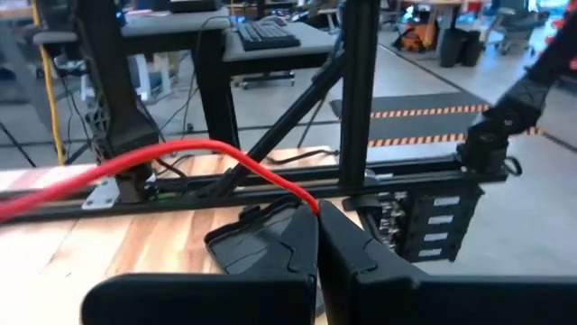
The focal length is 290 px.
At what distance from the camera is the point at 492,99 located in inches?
111.35

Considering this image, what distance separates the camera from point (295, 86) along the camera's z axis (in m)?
3.55

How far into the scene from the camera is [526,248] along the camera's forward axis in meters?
1.29

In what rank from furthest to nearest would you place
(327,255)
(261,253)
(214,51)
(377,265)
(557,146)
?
(557,146) → (214,51) → (261,253) → (327,255) → (377,265)

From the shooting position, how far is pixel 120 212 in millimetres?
484

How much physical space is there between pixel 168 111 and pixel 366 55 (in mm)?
2343

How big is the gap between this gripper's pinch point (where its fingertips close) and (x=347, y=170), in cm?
38.0

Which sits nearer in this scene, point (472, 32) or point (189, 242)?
point (189, 242)

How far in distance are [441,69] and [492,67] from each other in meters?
0.70

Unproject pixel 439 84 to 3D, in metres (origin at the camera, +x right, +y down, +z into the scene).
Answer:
(1.677, -0.911, 3.271)

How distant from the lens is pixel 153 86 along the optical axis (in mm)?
2219

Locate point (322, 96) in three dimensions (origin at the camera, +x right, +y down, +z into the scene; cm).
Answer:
(4.5, -9.8, 41.4)

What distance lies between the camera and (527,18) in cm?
373.7

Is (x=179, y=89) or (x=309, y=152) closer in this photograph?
(x=309, y=152)

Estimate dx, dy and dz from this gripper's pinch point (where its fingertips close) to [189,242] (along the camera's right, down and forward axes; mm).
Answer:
(-160, 95, 323)

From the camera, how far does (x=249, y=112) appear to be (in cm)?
286.7

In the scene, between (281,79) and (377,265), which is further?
(281,79)

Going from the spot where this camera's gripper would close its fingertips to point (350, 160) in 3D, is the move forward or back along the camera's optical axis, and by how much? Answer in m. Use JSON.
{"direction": "forward", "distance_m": 0.360}

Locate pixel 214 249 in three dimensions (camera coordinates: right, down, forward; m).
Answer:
(-0.107, 0.117, 0.407)

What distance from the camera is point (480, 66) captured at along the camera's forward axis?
153.55 inches

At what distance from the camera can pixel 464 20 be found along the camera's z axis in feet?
13.22

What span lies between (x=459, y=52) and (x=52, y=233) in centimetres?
451.8

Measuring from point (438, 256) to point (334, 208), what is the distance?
0.59 m

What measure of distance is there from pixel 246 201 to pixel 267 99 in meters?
2.79

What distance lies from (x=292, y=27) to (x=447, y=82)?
3.01 meters

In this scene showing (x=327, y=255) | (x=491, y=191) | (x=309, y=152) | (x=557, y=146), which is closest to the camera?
(x=327, y=255)

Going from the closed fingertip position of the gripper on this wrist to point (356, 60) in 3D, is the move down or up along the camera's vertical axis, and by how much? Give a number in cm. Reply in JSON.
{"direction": "up", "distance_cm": 15.9}
